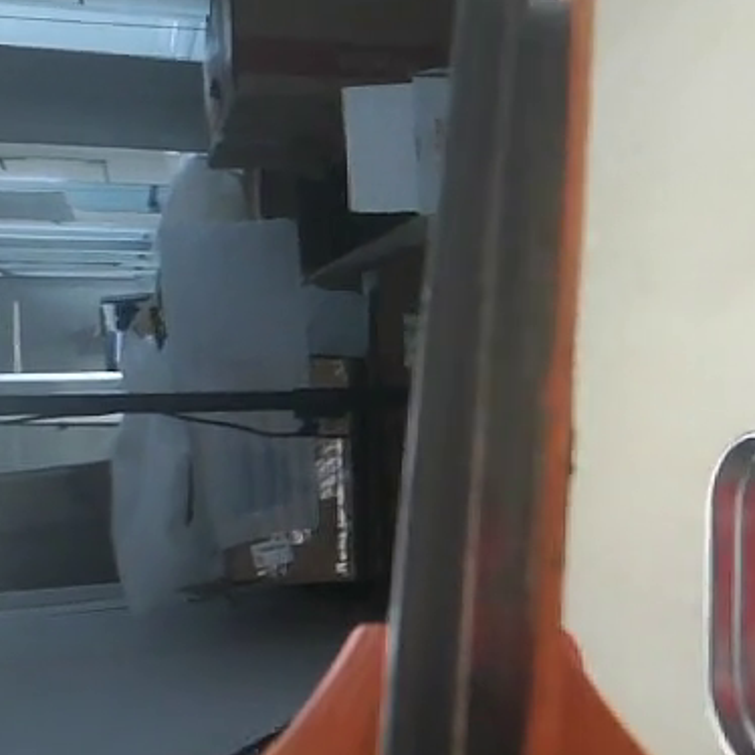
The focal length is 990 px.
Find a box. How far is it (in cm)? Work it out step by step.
Position in the image: (394, 122)
Edge pixels: (396, 85), (396, 210)
Size in the image = 210 - 85 = 125 px
Actual size ≈ 18.3 cm
Depth = focal length · actual size / size in the image = 990 · 18.3 / 125 = 144.9 cm
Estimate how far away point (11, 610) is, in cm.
244.9
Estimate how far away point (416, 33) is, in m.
1.664
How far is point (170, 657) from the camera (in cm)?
195.7
